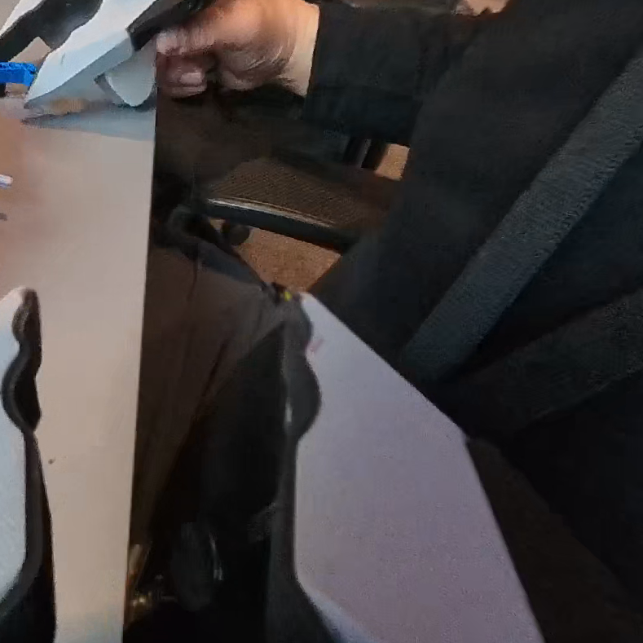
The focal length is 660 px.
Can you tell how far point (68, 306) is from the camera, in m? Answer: around 0.242 m
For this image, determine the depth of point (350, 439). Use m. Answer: around 0.095 m
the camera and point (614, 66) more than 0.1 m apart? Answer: yep
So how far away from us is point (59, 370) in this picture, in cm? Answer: around 21.7 cm
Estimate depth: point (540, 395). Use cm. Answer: around 19.2 cm
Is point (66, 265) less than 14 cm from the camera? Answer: nope
